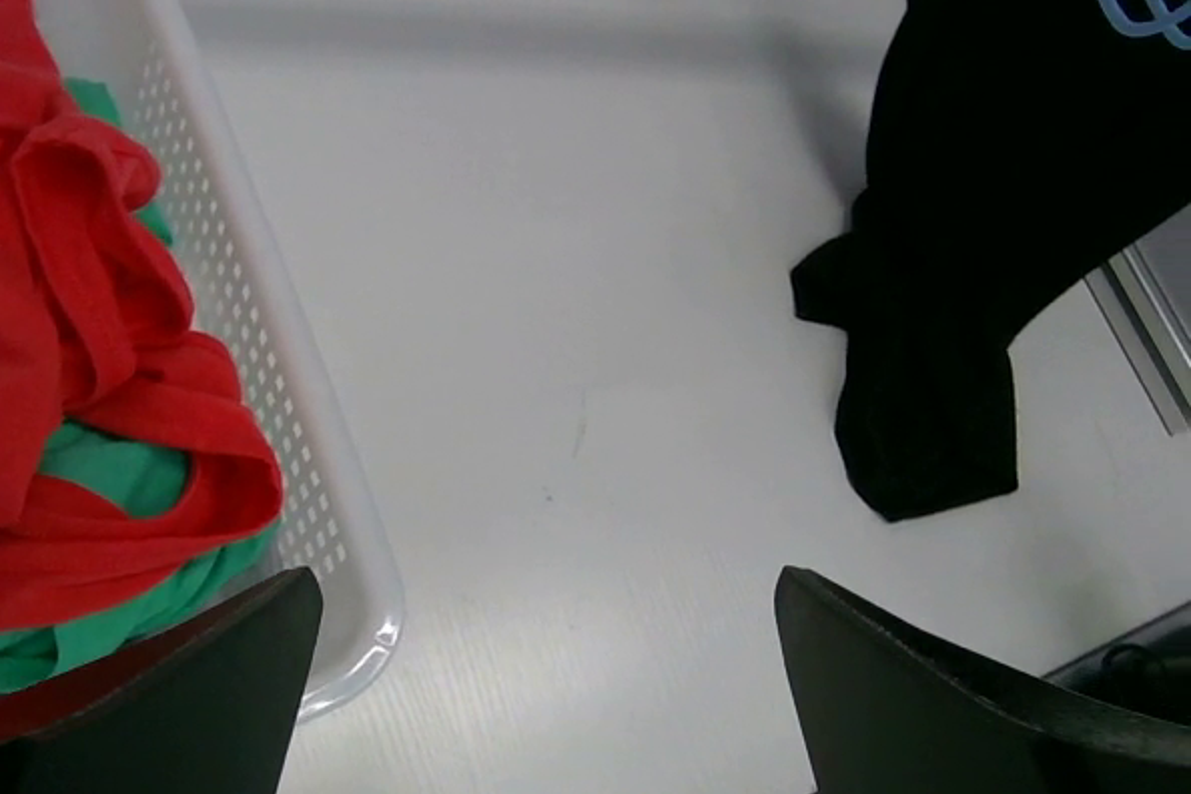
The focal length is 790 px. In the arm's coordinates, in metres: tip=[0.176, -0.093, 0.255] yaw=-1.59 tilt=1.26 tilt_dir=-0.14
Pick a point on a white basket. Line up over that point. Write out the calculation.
White basket: pixel (311, 460)
Where the gripper would land: (372, 699)
Gap right in the image ≈ -0.042 m
Gap up in the image ≈ 0.079 m
Image right, in the arm's axes = (cos(yaw), sin(yaw)) = (cos(-1.59), sin(-1.59)) = (-0.019, -1.000)
Image up, in the arm's axes = (-sin(yaw), cos(yaw)) = (1.000, -0.019)
Move = gap right · image right + gap up · image up = -0.042 · (-0.019, -1.000) + 0.079 · (1.000, -0.019) = (0.080, 0.040) m
Goal = tip + move = (0.176, -0.093) + (0.080, 0.040) = (0.256, -0.053) m
Distance to move = √(0.080² + 0.040²) = 0.089 m
Lined up before moving (within 0.02 m)? 0.089 ≥ 0.02, so no
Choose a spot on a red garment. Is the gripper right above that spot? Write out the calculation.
Red garment: pixel (29, 299)
Where the gripper would land: (372, 699)
Gap right in the image ≈ -0.128 m
Gap up in the image ≈ 0.096 m
Image right, in the arm's axes = (cos(yaw), sin(yaw)) = (cos(-1.59), sin(-1.59)) = (-0.019, -1.000)
Image up, in the arm's axes = (-sin(yaw), cos(yaw)) = (1.000, -0.019)
Move = gap right · image right + gap up · image up = -0.128 · (-0.019, -1.000) + 0.096 · (1.000, -0.019) = (0.098, 0.126) m
Goal = tip + move = (0.176, -0.093) + (0.098, 0.126) = (0.274, 0.033) m
Distance to move = √(0.098² + 0.126²) = 0.160 m
Lined up (within 0.02 m)? 0.160 ≥ 0.02, so no
